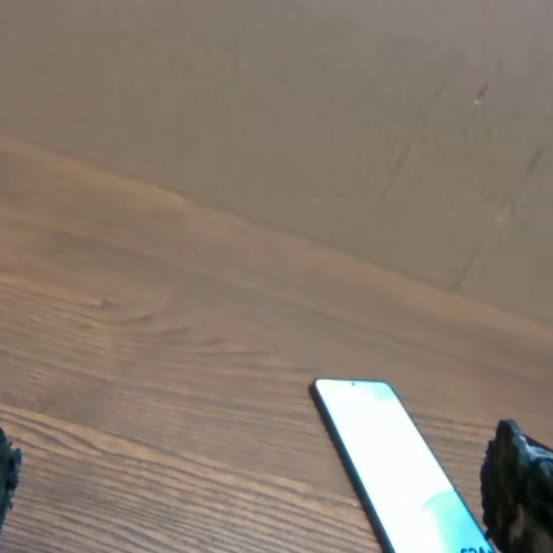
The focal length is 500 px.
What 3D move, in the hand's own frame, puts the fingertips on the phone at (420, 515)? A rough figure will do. 104 millimeters to the right, 199 millimeters down and 144 millimeters forward
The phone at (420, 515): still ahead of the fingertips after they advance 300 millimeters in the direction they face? no
